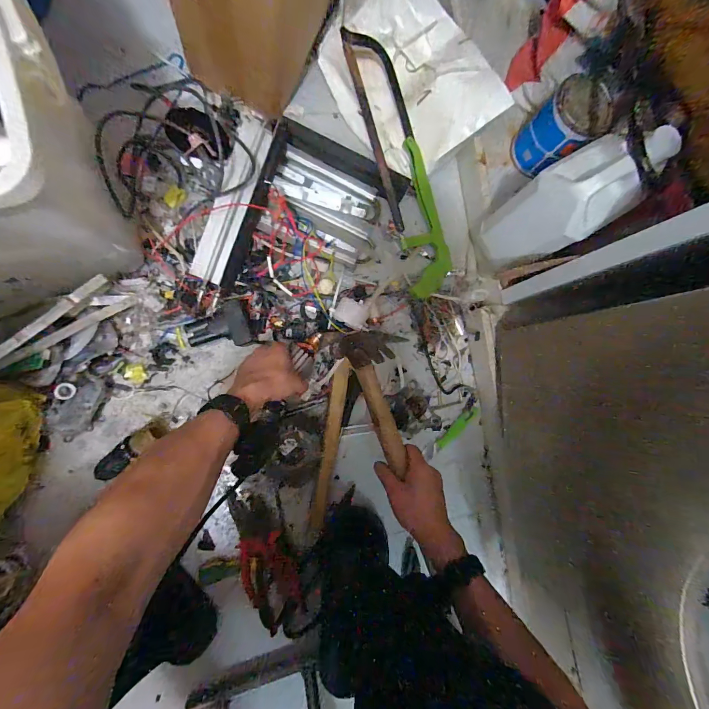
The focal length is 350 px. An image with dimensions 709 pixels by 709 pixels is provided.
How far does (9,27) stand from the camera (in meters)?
0.302

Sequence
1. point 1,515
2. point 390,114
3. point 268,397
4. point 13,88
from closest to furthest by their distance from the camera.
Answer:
point 13,88
point 268,397
point 1,515
point 390,114

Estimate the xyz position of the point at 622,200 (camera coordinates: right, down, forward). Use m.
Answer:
(0.340, -0.196, 0.442)

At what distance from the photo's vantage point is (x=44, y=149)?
17.34 inches

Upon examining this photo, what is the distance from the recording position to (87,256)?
541 millimetres

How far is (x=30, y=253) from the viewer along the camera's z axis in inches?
18.80

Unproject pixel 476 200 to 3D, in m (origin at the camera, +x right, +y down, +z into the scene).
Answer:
(0.240, -0.301, 0.680)

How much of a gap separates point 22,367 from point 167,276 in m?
0.240

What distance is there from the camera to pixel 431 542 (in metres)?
0.467

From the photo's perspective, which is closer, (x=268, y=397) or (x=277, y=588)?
(x=268, y=397)

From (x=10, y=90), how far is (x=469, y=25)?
0.758 m

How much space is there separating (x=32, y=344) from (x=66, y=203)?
20.5 cm

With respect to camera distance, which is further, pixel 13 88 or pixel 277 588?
pixel 277 588

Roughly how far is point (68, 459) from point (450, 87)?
0.892 meters

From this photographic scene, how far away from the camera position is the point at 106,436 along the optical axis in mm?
593

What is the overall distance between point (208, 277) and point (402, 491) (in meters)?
0.461

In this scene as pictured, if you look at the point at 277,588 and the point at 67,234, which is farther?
the point at 277,588

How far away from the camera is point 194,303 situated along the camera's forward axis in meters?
0.596

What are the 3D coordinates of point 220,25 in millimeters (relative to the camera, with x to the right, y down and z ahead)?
(-208, -511, 541)

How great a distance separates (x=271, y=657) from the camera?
57.0 cm

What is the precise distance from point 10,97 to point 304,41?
1.719 ft

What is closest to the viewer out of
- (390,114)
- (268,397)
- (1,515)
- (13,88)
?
(13,88)

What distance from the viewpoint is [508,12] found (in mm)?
658
